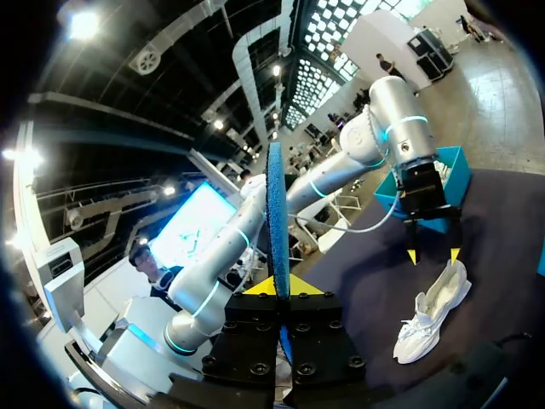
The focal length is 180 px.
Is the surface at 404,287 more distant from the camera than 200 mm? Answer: Yes
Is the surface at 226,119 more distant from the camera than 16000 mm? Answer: No
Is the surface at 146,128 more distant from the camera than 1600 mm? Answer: Yes
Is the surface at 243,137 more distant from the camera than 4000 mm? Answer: Yes
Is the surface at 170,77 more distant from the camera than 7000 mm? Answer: No
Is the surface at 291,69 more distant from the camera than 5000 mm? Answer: Yes
